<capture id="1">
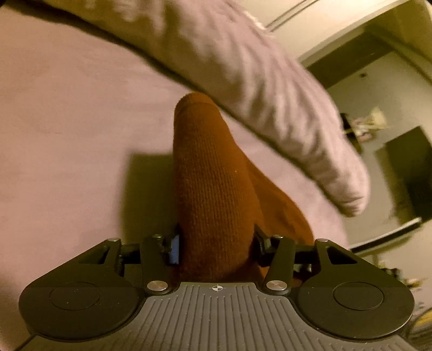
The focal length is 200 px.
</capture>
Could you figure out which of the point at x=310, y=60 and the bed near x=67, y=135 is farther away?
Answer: Probably the point at x=310, y=60.
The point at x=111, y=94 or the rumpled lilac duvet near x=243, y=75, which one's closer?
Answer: The point at x=111, y=94 sits closer.
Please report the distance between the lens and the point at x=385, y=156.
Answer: It's 1629 mm away.
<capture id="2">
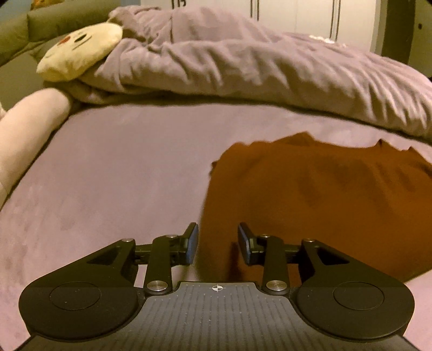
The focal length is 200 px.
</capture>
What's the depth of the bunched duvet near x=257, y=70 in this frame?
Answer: About 385 mm from the camera.
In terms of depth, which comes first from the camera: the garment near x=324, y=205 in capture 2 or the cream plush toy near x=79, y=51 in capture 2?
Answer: The garment is closer to the camera.
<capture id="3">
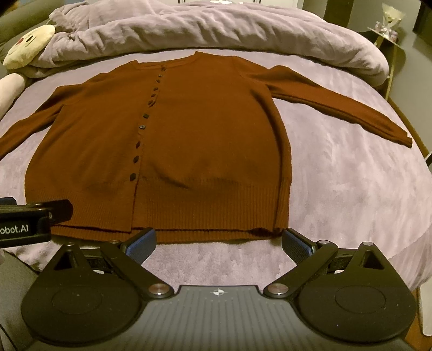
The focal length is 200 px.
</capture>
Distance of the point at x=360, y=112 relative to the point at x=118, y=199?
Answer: About 508 mm apart.
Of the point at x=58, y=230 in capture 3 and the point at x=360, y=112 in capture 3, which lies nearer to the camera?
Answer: The point at x=58, y=230 in capture 3 is closer.
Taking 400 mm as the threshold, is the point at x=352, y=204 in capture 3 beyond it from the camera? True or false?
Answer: false
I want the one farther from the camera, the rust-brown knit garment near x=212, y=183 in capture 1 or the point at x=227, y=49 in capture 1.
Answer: The point at x=227, y=49 in capture 1 is the farther one.
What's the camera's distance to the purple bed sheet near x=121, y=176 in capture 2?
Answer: That's 286 mm.
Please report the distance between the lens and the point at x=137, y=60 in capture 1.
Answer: 282 mm from the camera.
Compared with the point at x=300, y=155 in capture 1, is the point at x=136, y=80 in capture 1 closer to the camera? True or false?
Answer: true
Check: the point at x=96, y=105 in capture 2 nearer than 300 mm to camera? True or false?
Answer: false
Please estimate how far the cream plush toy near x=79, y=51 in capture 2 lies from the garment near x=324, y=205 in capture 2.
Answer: approx 627 mm
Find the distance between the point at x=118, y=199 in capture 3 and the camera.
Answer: Somewhere near 236 mm.
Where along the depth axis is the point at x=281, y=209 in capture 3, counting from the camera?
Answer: It's about 228 mm away.
